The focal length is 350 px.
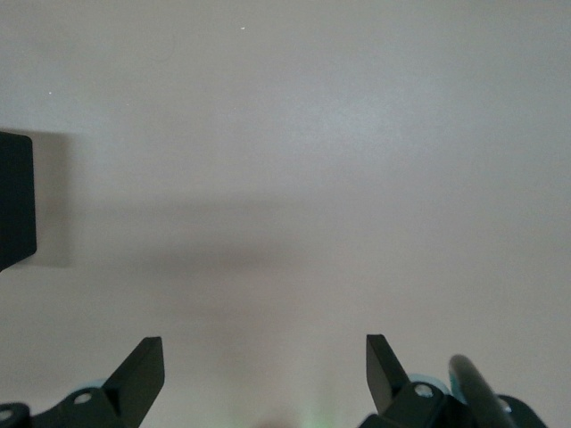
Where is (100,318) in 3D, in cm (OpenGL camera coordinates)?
(-37.3, -20.6, -68.2)

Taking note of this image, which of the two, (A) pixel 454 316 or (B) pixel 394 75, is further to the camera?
(A) pixel 454 316

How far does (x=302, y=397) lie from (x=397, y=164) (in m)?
0.50

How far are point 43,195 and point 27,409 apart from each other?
0.66m

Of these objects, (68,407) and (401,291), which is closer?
(68,407)

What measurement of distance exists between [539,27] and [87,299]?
94.6 cm

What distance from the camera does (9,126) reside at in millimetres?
616

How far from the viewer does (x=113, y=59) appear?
1.947 ft

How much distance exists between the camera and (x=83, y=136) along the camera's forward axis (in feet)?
2.03

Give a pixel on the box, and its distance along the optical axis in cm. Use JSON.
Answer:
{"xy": [17, 201], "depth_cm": 58.3}

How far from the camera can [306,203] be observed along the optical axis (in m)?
0.63

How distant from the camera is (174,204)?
2.089 ft

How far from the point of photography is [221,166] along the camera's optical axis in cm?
62.2

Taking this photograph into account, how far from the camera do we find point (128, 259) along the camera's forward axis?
0.66m

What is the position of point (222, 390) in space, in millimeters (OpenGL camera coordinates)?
(-134, -359, -704)

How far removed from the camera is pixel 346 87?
59.2 cm

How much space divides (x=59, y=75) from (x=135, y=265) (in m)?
0.36
